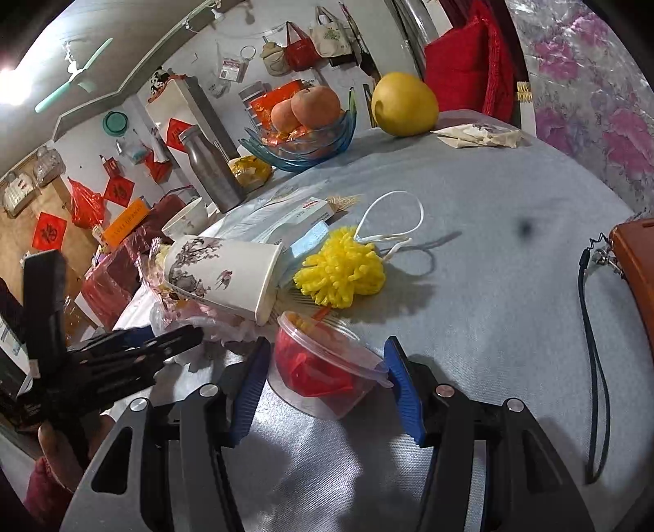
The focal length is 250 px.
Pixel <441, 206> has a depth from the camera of 212 mm.
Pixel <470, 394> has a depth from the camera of 97 mm.
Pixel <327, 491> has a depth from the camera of 88 mm.
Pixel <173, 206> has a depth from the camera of 1660 mm.
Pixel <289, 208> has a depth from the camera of 355 mm.
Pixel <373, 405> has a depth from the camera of 115 mm.
